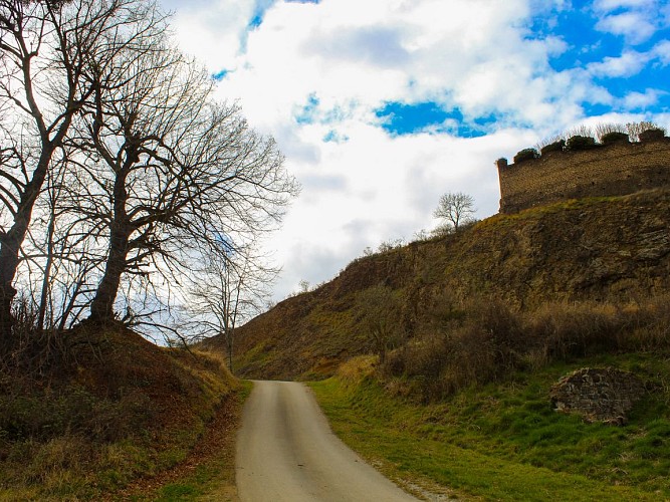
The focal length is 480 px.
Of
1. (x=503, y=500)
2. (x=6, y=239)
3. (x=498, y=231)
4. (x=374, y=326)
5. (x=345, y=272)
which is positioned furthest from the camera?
(x=345, y=272)

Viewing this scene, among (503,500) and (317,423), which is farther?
(317,423)

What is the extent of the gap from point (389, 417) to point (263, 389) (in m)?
9.44

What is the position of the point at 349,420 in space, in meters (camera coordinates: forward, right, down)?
(16.62, 0.48, 5.81)

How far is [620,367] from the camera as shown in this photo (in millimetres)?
13925

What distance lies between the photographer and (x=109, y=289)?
1296 centimetres

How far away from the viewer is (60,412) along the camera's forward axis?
9269mm

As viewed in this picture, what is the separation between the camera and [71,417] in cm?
931

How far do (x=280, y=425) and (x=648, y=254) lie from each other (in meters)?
20.5

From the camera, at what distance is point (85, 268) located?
10007mm

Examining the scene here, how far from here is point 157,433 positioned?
35.4 ft

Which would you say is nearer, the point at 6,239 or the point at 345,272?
the point at 6,239

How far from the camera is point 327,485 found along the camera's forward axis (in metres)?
8.88

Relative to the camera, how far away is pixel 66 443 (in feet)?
26.9

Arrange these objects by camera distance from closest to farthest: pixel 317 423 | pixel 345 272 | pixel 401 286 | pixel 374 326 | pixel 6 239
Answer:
pixel 6 239
pixel 317 423
pixel 374 326
pixel 401 286
pixel 345 272

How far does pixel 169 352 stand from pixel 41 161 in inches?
369

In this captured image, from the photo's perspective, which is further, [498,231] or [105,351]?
[498,231]

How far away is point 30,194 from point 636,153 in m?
33.3

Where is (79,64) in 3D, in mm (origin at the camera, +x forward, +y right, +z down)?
(12097, -6458, -4713)

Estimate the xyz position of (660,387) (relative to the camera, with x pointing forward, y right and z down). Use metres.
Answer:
(12.48, 8.26, 3.46)

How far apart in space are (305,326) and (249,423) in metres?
31.3

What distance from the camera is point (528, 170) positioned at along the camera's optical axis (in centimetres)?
3486

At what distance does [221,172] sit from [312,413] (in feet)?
30.7
